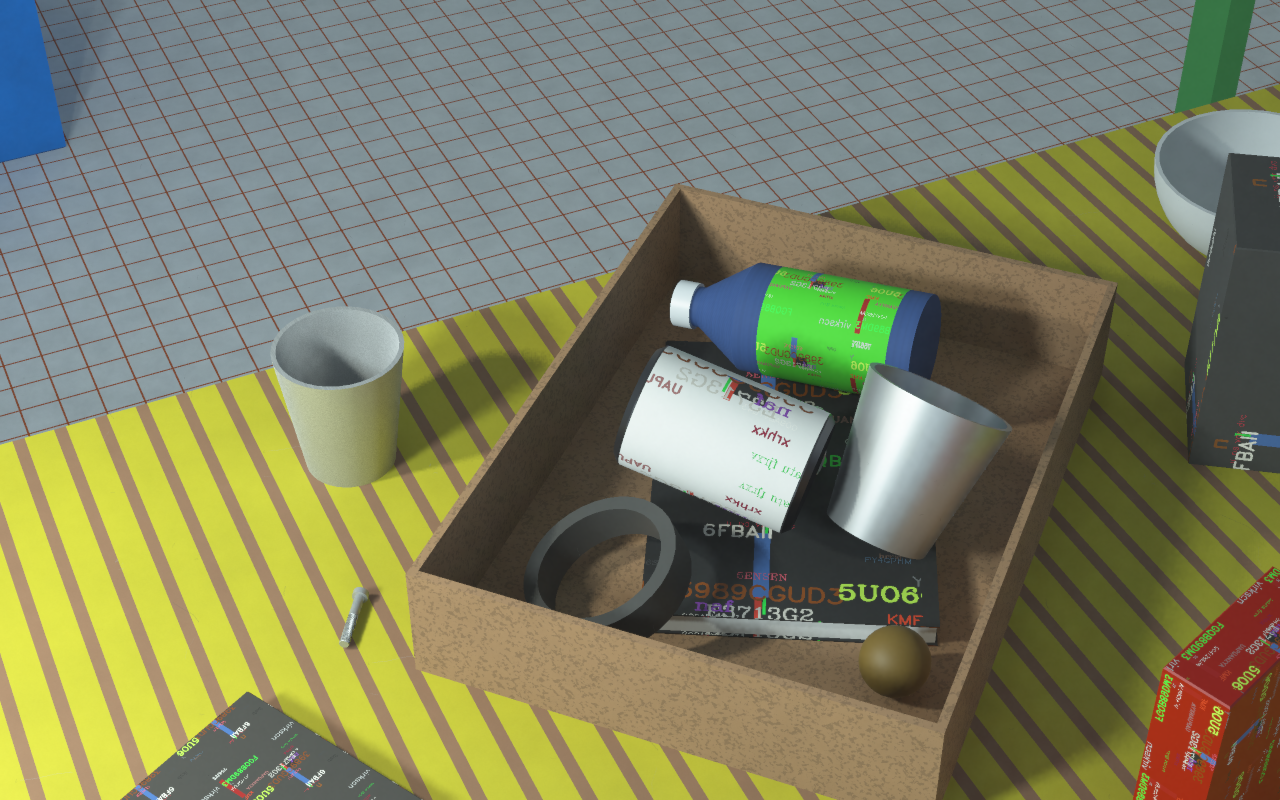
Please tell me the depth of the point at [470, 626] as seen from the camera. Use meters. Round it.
The point at [470, 626] has a depth from the camera of 1.1 m.

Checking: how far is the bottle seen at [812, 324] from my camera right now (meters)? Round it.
Looking through the camera, the bottle seen at [812, 324] is about 1.3 m away.

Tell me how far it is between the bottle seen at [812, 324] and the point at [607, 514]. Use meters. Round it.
The segment joining the bottle seen at [812, 324] and the point at [607, 514] has a length of 0.2 m.

